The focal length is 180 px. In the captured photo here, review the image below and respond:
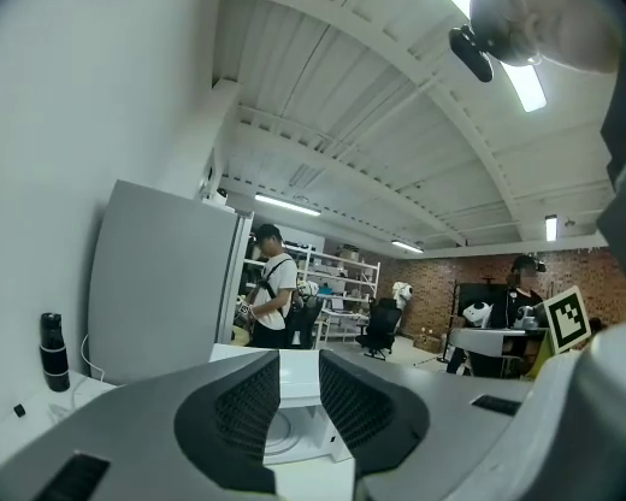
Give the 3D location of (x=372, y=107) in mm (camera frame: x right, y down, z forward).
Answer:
(579, -1362, 1457)

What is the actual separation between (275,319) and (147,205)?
116.1 centimetres

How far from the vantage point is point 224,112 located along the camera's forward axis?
1.225 metres

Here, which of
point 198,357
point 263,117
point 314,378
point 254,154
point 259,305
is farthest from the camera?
point 254,154

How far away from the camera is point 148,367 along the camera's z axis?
0.455 meters

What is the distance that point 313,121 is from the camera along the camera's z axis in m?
1.757

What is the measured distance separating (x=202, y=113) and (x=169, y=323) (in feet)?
5.080

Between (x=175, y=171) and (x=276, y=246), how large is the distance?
37.16 inches

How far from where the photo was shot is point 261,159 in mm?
2559

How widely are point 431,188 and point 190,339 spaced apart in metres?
3.246

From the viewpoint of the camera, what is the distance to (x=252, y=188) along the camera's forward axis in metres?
3.417

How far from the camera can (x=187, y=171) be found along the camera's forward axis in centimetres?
106.8

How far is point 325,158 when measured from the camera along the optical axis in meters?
2.312

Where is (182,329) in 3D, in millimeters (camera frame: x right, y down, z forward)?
(-482, 291, 546)

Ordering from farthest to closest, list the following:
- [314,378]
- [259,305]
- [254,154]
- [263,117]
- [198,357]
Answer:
[254,154] → [263,117] → [259,305] → [198,357] → [314,378]

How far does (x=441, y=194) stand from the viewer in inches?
100.25

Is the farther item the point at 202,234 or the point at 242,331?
the point at 242,331

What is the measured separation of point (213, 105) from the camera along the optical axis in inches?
46.24

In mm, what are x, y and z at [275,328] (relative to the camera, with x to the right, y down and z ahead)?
(-301, 625, 1364)

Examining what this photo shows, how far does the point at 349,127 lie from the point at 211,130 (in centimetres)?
138.7

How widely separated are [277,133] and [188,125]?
1.173 metres

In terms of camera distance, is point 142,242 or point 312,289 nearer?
point 142,242
